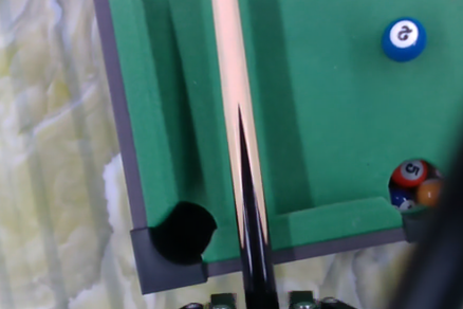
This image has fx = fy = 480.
To put the cue at x=237, y=104 where the blue pool ball at x=404, y=38 is, should it go right or left in the photo?
=> right
Is the black corner pocket at x=183, y=234 wider than a width of 7 centimeters?
=> no
Imagine someone sliding the blue pool ball at x=404, y=38 over to the black corner pocket at x=183, y=234. Right or left, in the image?
=> left
Is the blue pool ball at x=404, y=38 down or up from the black corner pocket at x=183, y=234 as it appears in the image?
=> up
From what you can see, is the blue pool ball at x=404, y=38 too wide to fit between fingers opened to 5.9 centimeters?
=> no
With the cue at x=237, y=104 as the fixed target, is the black corner pocket at x=183, y=234 moved down or up in the image?
=> up
